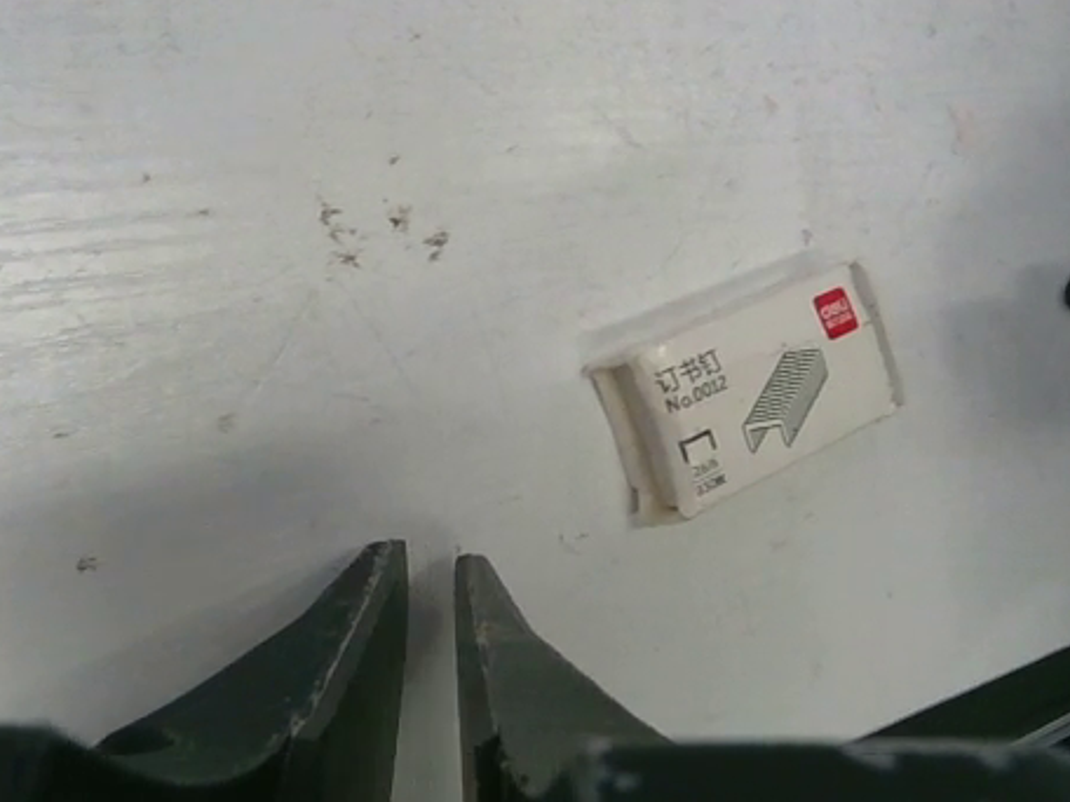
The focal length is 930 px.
the small white staple box at pixel (x=752, y=374) overall length (mm) = 55
sensor-to-small white staple box at pixel (x=752, y=374) distance (mm) = 161
